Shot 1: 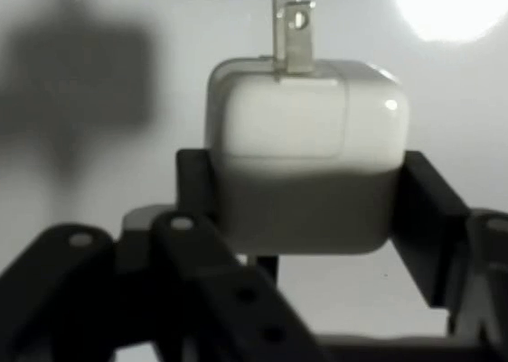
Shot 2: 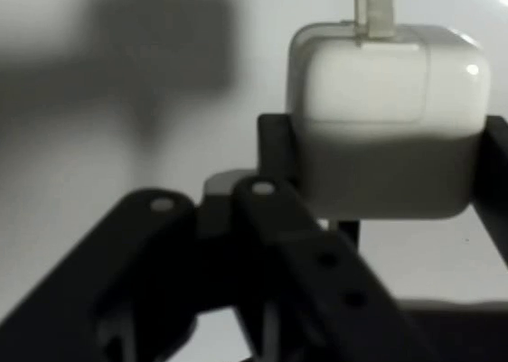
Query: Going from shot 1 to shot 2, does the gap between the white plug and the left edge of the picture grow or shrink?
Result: grow
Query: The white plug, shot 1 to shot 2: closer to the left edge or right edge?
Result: right edge
